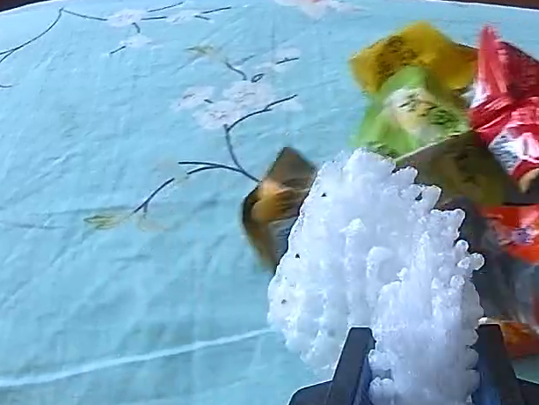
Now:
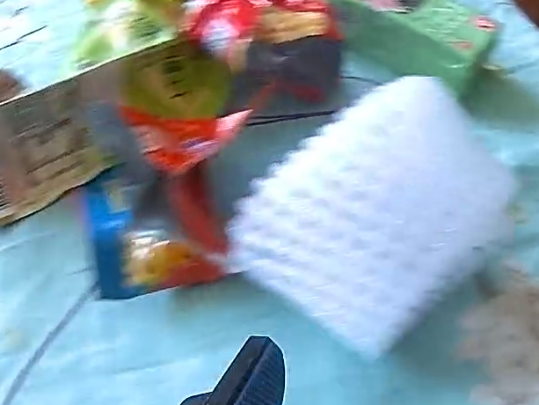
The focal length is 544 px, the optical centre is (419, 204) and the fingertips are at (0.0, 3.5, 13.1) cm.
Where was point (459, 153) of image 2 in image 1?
out of view
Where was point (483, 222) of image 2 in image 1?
out of view
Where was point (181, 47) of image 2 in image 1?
[471, 136]
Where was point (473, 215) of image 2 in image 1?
out of view
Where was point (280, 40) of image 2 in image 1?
out of view
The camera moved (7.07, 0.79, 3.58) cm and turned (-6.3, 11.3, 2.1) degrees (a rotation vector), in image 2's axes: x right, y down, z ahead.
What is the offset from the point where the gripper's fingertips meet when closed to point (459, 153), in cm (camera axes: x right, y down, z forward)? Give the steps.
In image 1: out of view, so can't triangulate
Depth by eye ≈ 15.9 cm
Right of the camera = (x − centre x) × depth / focal length = (459 − 419) × 15.9 / 544 = 1.2 cm
Down from the camera = (y − centre y) × depth / focal length = (153 − 204) × 15.9 / 544 = -1.5 cm
Offset = (right, down, depth) − fingertips = (1.2, -1.5, 15.9) − (0.0, 3.5, 13.1) = (1.2, -5.0, 2.8) cm
Between the fingers? no
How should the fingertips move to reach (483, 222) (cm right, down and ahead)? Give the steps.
In image 1: out of view, so can't triangulate
Depth by eye ≈ 16.0 cm
Right of the camera = (x − centre x) × depth / focal length = (483 − 419) × 16.0 / 544 = 1.9 cm
Down from the camera = (y − centre y) × depth / focal length = (222 − 204) × 16.0 / 544 = 0.5 cm
Offset = (right, down, depth) − fingertips = (1.9, 0.5, 16.0) − (0.0, 3.5, 13.1) = (1.9, -3.0, 2.9) cm
Between the fingers? no
